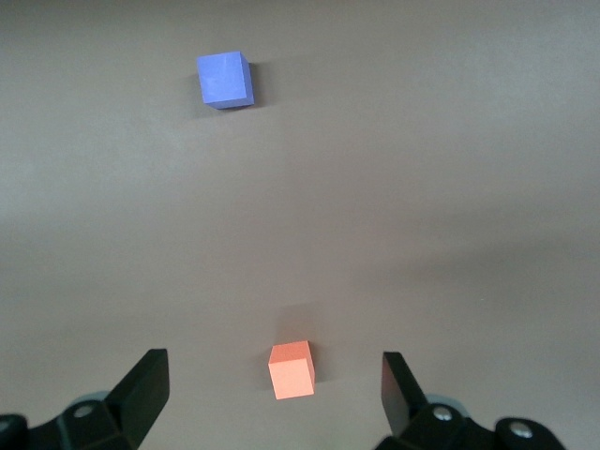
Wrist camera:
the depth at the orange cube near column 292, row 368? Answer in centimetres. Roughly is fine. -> about 56 centimetres
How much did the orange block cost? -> I can't tell the price of the orange block from a photo.
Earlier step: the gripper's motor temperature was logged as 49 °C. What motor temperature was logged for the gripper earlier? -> The gripper's motor temperature was logged as 49 °C.
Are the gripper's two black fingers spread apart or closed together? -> The two black fingers are spread apart.
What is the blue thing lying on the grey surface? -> It is a plain blue cube-shaped block.
